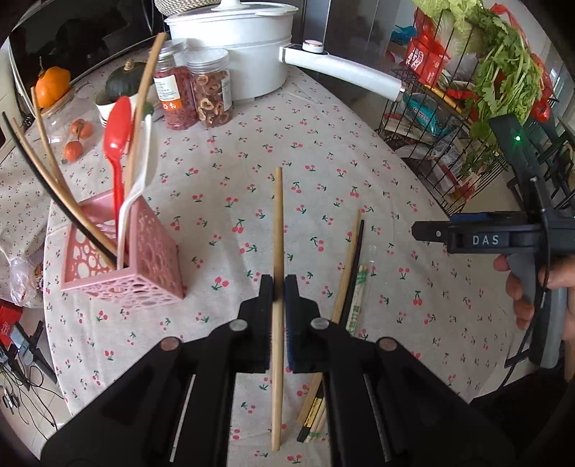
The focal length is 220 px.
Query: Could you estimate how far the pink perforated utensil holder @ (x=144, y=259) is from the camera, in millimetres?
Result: Depth: 131 millimetres.
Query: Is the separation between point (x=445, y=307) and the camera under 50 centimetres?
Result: yes
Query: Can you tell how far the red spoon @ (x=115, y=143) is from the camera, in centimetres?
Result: It's roughly 10.8 centimetres from the lens.
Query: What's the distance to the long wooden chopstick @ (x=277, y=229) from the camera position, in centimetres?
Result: The camera is 14.2 centimetres from the long wooden chopstick @ (x=277, y=229).
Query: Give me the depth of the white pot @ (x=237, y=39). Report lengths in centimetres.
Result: The depth is 23.1 centimetres.
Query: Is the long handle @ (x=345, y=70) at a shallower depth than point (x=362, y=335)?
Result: no
